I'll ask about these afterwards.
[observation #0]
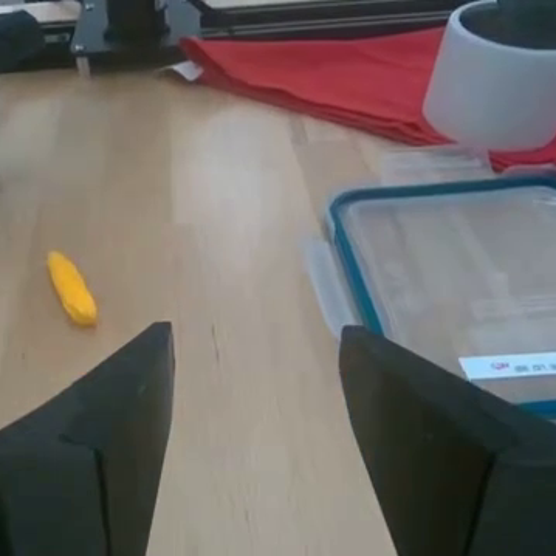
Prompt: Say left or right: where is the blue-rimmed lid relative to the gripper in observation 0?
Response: Right

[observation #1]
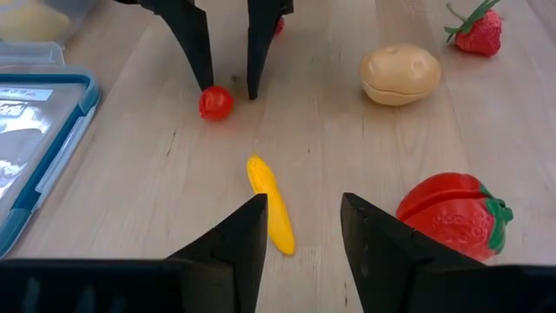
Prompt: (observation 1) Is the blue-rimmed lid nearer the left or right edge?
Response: Left

